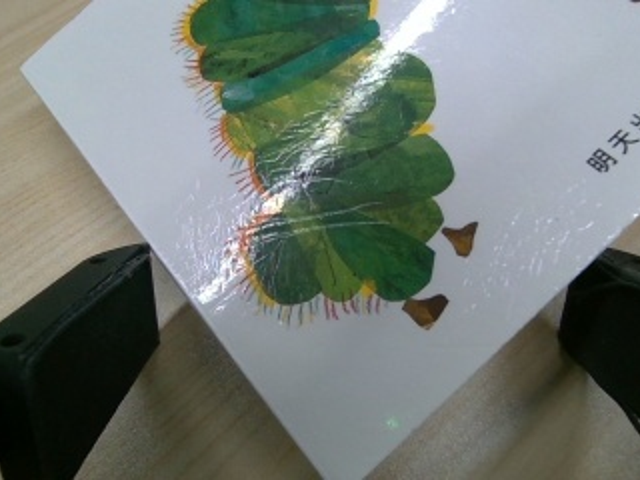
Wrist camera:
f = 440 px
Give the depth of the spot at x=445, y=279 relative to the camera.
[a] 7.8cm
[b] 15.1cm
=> a
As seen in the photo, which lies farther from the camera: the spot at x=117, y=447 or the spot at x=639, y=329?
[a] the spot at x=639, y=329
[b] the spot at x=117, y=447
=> b
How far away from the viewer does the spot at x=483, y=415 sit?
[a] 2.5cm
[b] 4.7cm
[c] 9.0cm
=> c
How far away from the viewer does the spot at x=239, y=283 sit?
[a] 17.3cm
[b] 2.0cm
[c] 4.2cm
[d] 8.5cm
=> d
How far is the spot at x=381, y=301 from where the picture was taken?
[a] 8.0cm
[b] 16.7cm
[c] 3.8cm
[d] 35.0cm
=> a
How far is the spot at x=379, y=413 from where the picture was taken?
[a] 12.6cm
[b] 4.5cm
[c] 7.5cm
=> c
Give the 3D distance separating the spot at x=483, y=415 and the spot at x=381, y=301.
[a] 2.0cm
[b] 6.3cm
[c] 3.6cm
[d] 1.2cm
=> c
